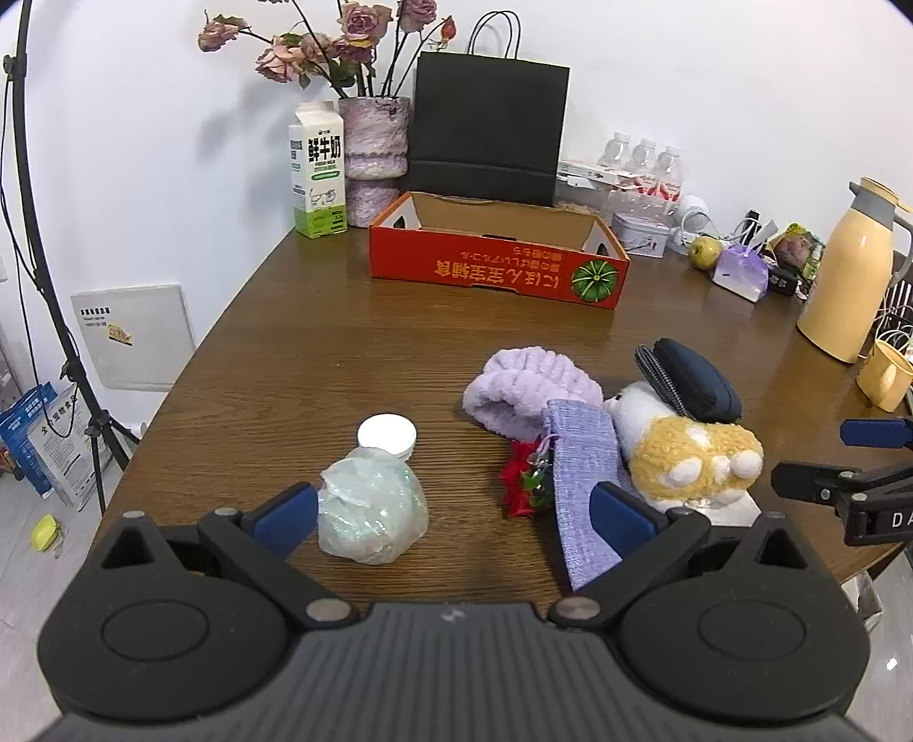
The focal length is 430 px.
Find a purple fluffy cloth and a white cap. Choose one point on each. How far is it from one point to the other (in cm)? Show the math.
Purple fluffy cloth: pixel (528, 388), depth ≈ 28.1 cm
White cap: pixel (387, 434), depth ≈ 29.1 cm
Offset in the image plane ≈ 10.1 cm
Depth offset = 29.1 − 28.1 = 1.0 cm
Total distance = √(offset in the image plane² + depth offset²) = √(10.1² + 1.0²) = 10.1 cm
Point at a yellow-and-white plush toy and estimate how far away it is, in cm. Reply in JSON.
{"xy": [691, 451], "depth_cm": 24.0}
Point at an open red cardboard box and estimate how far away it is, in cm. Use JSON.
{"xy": [497, 269], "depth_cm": 50.6}
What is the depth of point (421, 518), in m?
0.222
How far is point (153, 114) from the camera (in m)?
0.601
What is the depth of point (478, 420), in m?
0.322
